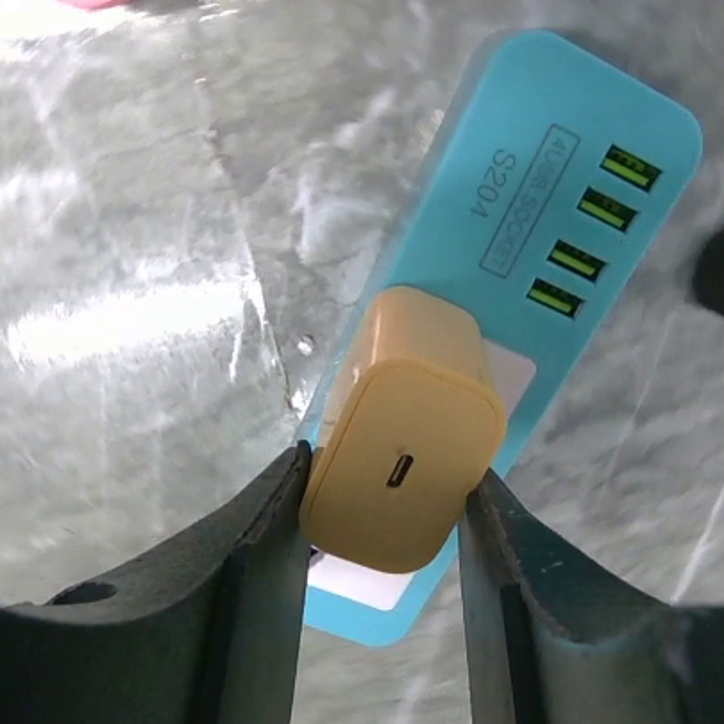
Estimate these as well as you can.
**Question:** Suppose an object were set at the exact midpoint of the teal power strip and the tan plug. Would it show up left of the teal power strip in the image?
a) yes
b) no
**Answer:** a)

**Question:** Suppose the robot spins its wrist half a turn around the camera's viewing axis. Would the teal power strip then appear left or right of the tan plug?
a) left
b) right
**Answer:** a)

